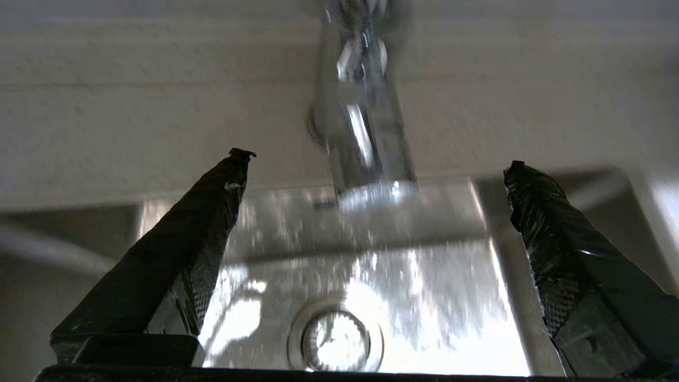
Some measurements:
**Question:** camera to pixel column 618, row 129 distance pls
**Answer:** 30.8 centimetres.

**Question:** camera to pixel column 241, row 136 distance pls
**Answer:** 26.4 centimetres.

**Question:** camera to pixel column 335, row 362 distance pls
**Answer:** 40.2 centimetres.

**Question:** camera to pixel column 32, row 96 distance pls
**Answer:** 25.1 centimetres.

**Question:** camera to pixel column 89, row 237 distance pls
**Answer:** 28.0 centimetres.

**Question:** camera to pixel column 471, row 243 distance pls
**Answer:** 46.2 centimetres.

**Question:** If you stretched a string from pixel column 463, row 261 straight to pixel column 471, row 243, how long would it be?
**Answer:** 2.7 centimetres.

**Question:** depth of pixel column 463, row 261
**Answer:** 45.6 centimetres.

